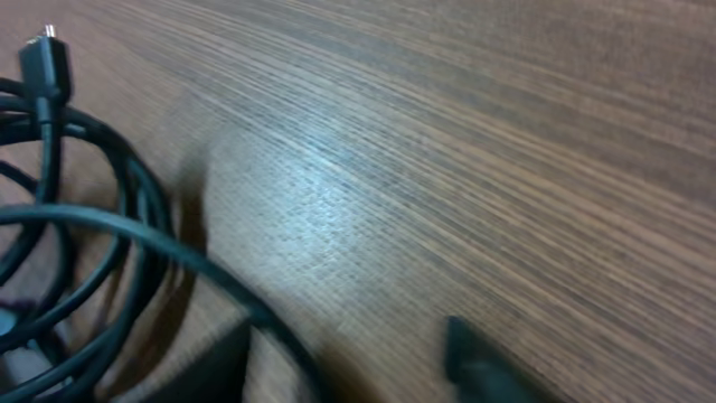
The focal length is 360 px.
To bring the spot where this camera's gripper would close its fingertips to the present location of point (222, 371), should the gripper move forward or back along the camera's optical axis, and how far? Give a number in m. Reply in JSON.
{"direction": "back", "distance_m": 0.020}

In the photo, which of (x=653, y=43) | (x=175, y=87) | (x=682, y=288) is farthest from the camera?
(x=175, y=87)

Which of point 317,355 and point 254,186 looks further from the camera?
point 254,186

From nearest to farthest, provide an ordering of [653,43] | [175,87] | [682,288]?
[682,288] < [653,43] < [175,87]

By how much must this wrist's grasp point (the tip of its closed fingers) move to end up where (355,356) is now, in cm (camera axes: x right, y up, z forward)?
(0.0, -1.0, 1.0)

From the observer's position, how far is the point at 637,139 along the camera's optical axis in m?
0.10

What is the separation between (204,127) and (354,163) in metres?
0.07

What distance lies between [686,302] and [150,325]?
0.528 feet

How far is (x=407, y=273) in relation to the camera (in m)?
0.11

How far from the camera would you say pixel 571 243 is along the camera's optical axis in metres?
0.10

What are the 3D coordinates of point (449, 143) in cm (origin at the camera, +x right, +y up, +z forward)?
(3.2, 1.9, 12.3)

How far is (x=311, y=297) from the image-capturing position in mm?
116

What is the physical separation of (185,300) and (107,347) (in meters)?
0.03

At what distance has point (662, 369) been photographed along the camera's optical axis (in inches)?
3.31

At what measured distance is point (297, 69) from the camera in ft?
0.52

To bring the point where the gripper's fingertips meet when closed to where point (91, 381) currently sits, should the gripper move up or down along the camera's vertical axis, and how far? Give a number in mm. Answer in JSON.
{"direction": "down", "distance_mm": 23}

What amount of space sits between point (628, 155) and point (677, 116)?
0.72 inches

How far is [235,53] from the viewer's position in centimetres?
17.5

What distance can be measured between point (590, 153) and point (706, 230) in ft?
0.11

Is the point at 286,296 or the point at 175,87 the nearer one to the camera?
the point at 286,296

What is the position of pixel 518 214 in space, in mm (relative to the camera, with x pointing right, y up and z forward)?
(49, -4, 107)

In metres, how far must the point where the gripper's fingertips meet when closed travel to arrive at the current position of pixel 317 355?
0.02

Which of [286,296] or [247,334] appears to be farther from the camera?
[286,296]

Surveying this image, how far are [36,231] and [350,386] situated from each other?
132 millimetres

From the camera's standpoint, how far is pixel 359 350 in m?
0.10

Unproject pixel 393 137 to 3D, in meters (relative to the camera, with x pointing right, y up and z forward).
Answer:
(0.014, 0.023, 0.130)

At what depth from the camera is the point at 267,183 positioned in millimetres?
138
